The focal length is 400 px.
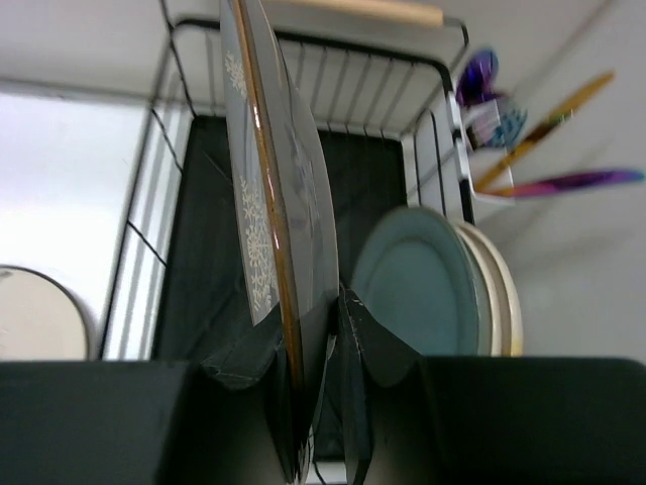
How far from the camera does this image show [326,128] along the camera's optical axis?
1.855ft

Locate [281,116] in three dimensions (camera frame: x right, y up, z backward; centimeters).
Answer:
(-1.1, 3.6, -11.6)

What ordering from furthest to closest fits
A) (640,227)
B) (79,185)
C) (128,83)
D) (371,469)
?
(128,83) → (79,185) → (640,227) → (371,469)

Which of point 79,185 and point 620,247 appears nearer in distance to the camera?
point 620,247

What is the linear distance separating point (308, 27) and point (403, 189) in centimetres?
23.8

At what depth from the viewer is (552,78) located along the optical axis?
51.0 cm

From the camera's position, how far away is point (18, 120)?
0.527 metres

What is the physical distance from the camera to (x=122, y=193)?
517 mm

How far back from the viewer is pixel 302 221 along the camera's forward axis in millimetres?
122

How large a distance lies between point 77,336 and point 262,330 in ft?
1.400

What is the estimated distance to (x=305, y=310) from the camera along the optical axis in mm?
113

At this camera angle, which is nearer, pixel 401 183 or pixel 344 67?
pixel 344 67

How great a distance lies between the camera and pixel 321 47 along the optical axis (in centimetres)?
44.3

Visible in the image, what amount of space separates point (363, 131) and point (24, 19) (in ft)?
1.437

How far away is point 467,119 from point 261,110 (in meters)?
0.326

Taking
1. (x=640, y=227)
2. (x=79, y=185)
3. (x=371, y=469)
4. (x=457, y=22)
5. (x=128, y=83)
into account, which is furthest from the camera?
(x=128, y=83)

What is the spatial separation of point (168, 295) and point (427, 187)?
32.7 cm

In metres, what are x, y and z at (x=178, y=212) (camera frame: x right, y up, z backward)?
(-0.172, 0.034, -0.484)

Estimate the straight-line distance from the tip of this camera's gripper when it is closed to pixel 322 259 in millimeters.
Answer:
17

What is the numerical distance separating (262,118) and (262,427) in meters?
0.074

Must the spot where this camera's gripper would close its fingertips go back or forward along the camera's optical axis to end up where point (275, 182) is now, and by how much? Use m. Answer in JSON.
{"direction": "back", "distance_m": 0.045}

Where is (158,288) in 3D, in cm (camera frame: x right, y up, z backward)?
(-19.4, -5.7, -48.1)

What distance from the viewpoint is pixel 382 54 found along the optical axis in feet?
1.448

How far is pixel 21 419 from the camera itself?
0.101 feet

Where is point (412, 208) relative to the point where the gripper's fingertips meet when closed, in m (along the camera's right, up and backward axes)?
(0.085, 0.050, -0.217)

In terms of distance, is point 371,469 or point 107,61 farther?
point 107,61

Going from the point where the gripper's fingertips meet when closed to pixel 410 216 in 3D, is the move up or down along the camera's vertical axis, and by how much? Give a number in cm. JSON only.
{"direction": "up", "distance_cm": 4.3}
